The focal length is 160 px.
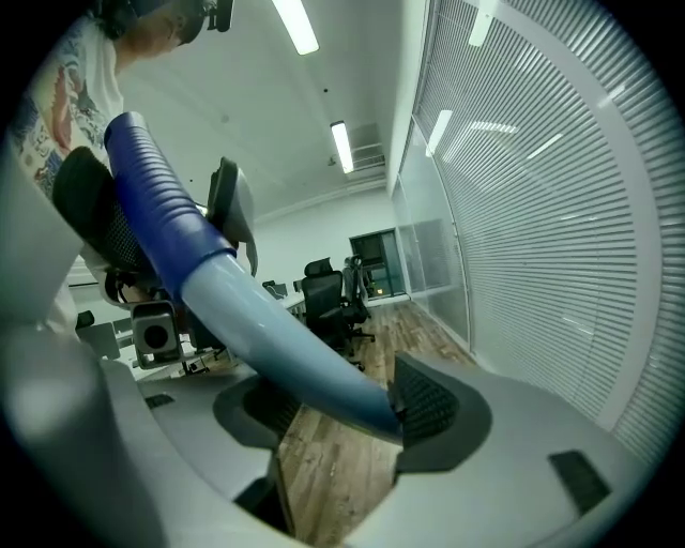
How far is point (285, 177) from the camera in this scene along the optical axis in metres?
3.366

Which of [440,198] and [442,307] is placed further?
[442,307]

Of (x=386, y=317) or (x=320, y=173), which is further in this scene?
(x=320, y=173)

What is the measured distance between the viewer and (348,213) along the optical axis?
3.937 metres

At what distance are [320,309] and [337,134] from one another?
91.48 inches

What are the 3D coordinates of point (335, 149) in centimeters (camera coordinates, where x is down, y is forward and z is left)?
(-263.6, 288.2, 22.9)

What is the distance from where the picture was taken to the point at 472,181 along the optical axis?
820 millimetres

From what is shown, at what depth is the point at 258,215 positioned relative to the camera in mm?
4062

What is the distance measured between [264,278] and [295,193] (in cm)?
250.5

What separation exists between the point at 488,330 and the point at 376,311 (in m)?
2.596

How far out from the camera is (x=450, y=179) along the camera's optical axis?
1.070m

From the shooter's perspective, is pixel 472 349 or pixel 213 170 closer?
pixel 472 349

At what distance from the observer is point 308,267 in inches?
69.57

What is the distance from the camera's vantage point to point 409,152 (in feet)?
5.511

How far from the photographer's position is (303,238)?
13.498 feet

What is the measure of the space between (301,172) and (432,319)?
4067 millimetres

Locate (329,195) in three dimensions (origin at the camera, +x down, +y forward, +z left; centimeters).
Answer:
(-195.3, 370.3, 42.4)
